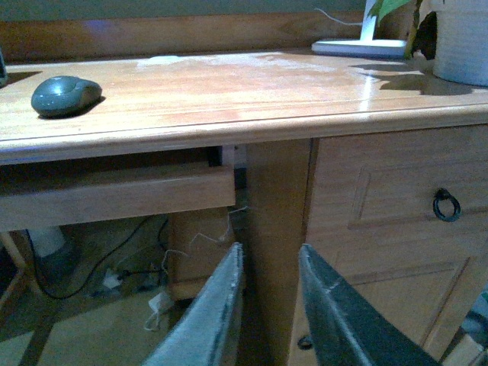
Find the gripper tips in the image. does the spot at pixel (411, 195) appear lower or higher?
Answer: higher
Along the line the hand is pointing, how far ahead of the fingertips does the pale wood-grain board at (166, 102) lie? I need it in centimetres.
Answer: 29.4 centimetres
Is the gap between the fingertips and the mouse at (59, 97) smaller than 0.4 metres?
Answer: yes
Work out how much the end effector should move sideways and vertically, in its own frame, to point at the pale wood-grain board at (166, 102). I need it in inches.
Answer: 4.1 inches to the left; 1.0 inches down
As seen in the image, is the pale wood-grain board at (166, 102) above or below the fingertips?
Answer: above
